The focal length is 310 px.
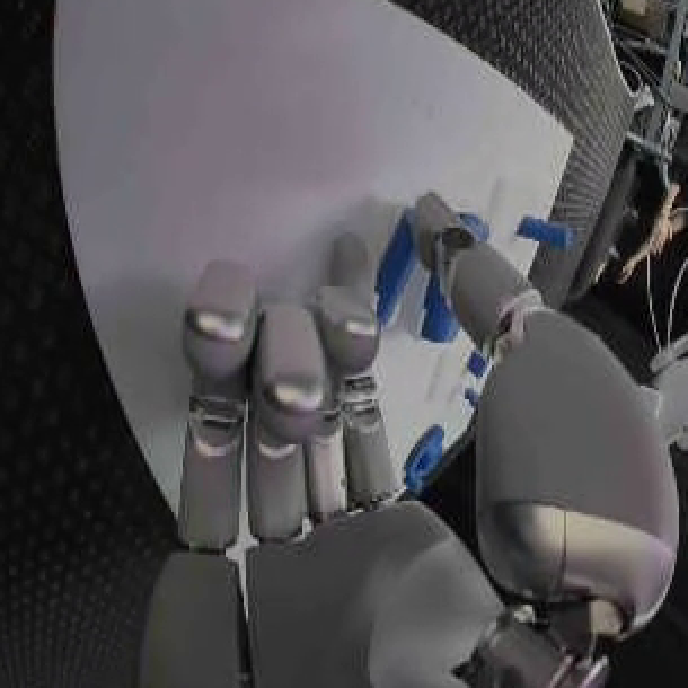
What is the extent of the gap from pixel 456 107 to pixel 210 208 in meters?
0.12

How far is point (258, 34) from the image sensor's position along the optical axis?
71 millimetres

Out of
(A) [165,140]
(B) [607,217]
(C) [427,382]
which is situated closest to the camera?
(A) [165,140]

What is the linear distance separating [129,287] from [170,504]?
9.7 centimetres

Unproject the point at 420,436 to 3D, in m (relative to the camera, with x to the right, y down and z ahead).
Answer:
(0.084, 0.083, 0.322)

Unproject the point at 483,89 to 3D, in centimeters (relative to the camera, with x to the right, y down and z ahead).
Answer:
(7.3, -11.4, 13.0)

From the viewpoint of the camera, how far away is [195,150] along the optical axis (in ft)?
0.26

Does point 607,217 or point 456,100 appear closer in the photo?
point 456,100

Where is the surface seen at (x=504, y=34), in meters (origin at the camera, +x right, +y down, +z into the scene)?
(0.087, -0.146, 0.121)

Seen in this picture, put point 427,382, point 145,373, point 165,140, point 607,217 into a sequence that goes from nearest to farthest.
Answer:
point 165,140, point 145,373, point 427,382, point 607,217

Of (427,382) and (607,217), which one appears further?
(607,217)

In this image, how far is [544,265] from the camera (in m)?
0.36

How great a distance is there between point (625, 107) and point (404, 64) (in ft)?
1.94

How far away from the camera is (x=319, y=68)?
8.6 cm

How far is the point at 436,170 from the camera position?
0.462 feet

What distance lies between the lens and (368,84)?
9.9 cm

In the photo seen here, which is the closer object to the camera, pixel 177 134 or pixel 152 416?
pixel 177 134

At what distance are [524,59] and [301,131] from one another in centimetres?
16.7

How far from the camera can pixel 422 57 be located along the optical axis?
0.340 feet

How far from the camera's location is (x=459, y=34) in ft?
0.36

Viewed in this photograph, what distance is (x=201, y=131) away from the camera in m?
0.08

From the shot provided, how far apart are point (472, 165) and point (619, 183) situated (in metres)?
1.53
